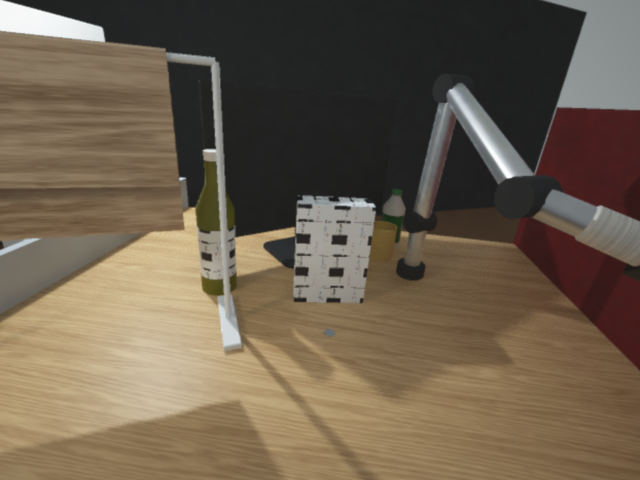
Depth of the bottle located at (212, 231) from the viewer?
664 millimeters

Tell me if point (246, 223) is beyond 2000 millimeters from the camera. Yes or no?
No

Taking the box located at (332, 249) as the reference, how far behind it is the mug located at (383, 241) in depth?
234 millimeters

